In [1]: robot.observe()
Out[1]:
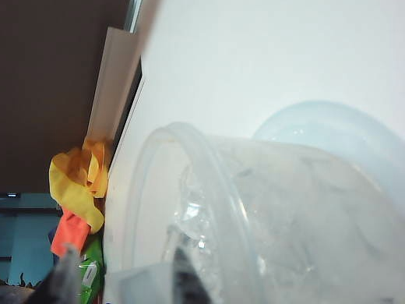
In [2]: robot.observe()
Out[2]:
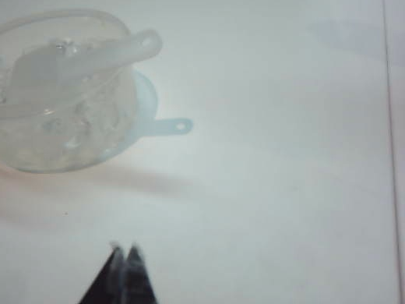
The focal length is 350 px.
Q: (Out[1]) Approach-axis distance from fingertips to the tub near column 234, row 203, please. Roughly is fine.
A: about 1 centimeter
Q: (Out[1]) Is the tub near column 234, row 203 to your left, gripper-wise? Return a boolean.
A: false
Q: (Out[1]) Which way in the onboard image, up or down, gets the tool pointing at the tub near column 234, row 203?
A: up
